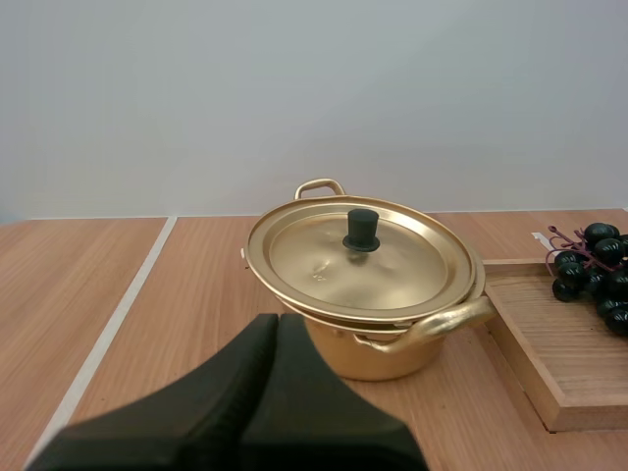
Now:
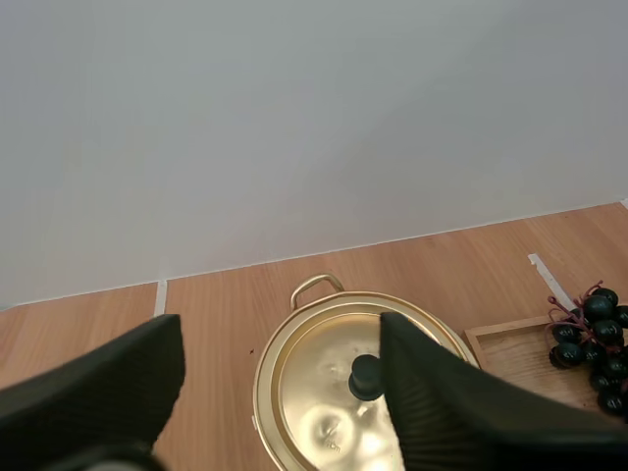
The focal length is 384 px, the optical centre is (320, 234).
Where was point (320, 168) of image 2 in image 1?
[337, 111]
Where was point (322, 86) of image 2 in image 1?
[347, 26]
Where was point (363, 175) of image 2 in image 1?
[375, 126]
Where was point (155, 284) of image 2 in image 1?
[165, 218]
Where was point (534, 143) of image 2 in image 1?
[532, 120]
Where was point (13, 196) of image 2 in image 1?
[69, 90]
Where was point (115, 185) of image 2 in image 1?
[157, 96]
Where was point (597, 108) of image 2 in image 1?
[587, 91]
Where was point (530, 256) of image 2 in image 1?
[534, 233]
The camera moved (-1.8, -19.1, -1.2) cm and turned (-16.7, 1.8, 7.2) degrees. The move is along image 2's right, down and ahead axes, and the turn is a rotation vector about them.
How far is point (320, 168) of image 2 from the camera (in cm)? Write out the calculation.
In image 1: (337, 111)
Lens distortion: small
Without the rotation = (337, 111) rotated by (16.7, -1.8, -7.2) degrees = (301, -30)
Shift in y = -30 - 168 = -198 px
Pixels from centre = -30 - 234 = -264 px
Depth = (focal length · move down - pixels from centre · move ahead) / shift = (384 · (-19.1) - (-264) · (-1.2)) / (-198) = (-7334.4 - 316.8) / (-198) = -7651.2 / (-198) = 38.6 cm
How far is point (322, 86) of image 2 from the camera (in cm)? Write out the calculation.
In image 1: (347, 26)
Lens distortion: small
Without the rotation = (347, 26) rotated by (16.7, -1.8, -7.2) degrees = (299, -153)
Shift in y = -153 - 86 = -239 px
Pixels from centre = -153 - 234 = -387 px
Depth = (focal length · move down - pixels from centre · move ahead) / shift = (384 · (-19.1) - (-387) · (-1.2)) / (-239) = (-7334.4 - 464.4) / (-239) = -7798.8 / (-239) = 32.6 cm
